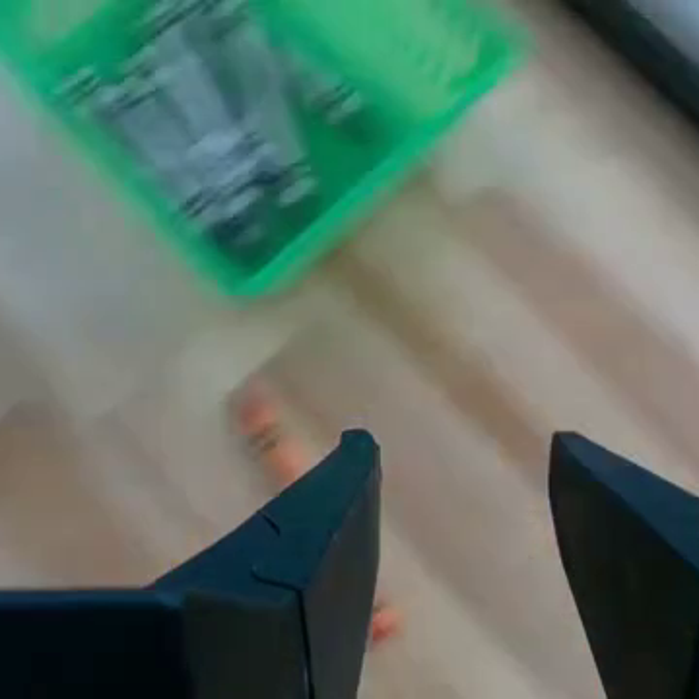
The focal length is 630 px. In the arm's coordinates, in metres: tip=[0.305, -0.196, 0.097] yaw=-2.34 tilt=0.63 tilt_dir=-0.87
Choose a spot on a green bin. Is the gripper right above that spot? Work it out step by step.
Green bin: at (346, 78)
Spot straight below the gripper: (426, 489)
Error right in the picture ≈ -0.031 m
Error up in the picture ≈ 0.148 m
Picture right, in the arm's axes = (cos(yaw), sin(yaw)) = (cos(-2.34), sin(-2.34)) = (-0.696, -0.718)
Picture up, in the arm's axes = (-sin(yaw), cos(yaw)) = (0.718, -0.696)
Move = error right * picture right + error up * picture up = -0.031 * (-0.696, -0.718) + 0.148 * (0.718, -0.696) = (0.128, -0.081) m
New position = tip + move = (0.305, -0.196) + (0.128, -0.081) = (0.433, -0.277) m
Distance to move = sqrt(0.128^2 + (-0.081)^2) = 0.151 m
Lined up (within 0.02 m)? 0.151 >= 0.02, so no
